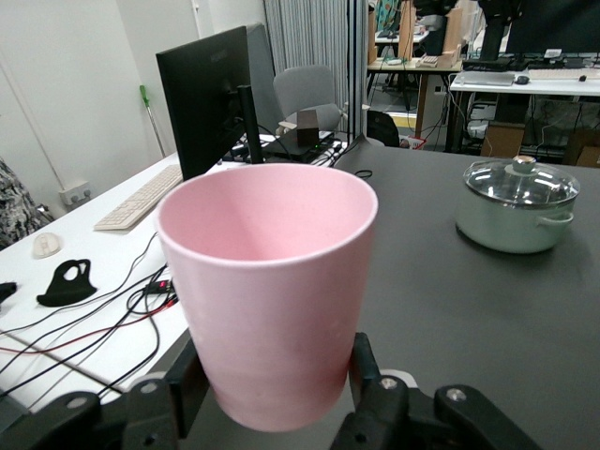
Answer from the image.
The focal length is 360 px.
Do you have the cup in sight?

yes

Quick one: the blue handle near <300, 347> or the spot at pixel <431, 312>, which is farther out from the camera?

not found

